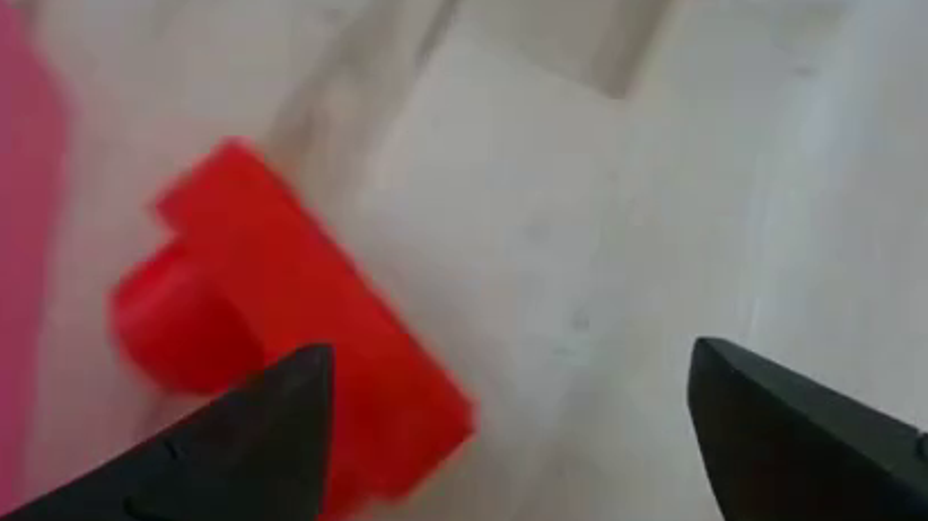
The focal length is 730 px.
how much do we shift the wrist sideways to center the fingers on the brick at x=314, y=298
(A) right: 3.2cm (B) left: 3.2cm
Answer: B
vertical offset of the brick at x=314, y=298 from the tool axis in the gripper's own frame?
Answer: up: 0.7cm
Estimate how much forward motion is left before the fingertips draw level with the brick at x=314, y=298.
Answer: 0.9cm
